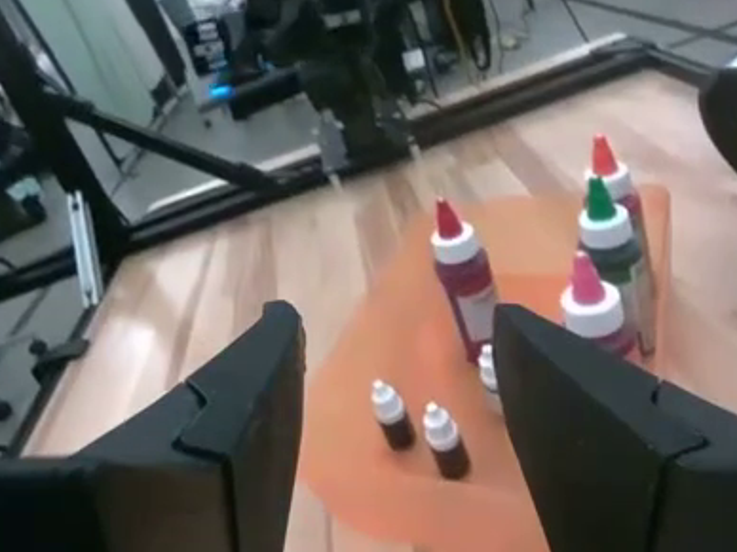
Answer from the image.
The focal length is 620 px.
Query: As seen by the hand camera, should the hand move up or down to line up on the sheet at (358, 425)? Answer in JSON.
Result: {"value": "down"}
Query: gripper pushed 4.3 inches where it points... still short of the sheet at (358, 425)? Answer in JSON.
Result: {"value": true}
